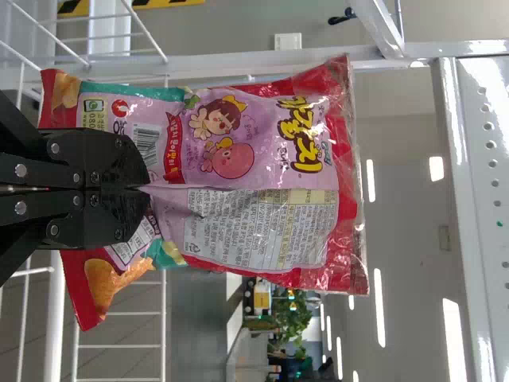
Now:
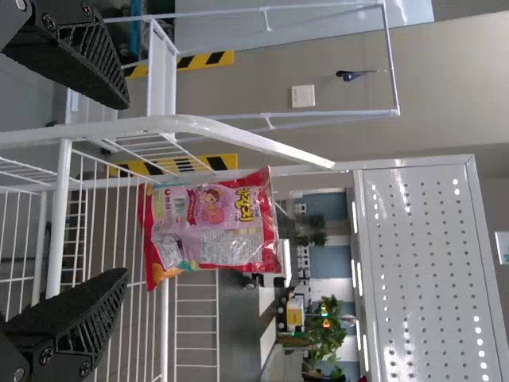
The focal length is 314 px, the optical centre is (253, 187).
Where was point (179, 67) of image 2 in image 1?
[135, 4]
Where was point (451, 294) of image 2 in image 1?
out of view
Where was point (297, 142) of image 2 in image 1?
hidden
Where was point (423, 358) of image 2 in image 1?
out of view
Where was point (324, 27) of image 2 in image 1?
out of view
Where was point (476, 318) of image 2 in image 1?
out of view
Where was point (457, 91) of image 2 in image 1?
hidden
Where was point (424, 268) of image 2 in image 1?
out of view
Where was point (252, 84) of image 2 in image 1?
[226, 29]
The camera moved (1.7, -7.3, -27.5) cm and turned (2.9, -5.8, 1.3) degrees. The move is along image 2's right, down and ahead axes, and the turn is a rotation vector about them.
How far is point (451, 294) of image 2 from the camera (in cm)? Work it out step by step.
In image 1: out of view, so can't triangulate
Estimated depth: about 47.3 cm
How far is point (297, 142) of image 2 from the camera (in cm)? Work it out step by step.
In image 1: hidden, so can't triangulate
Estimated depth: about 160.0 cm
